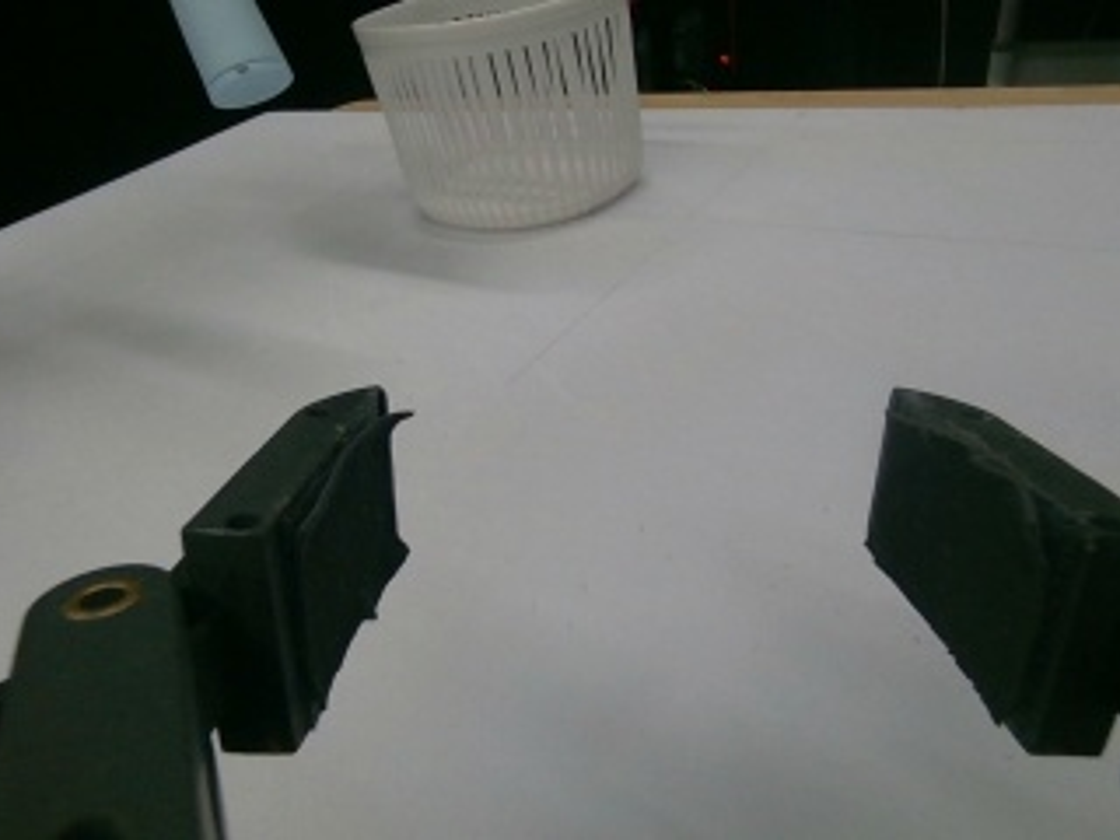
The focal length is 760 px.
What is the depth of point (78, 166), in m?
0.74
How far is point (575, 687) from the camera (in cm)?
16.2
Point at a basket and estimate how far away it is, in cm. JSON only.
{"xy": [509, 106], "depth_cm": 32.3}
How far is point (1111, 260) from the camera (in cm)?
25.1
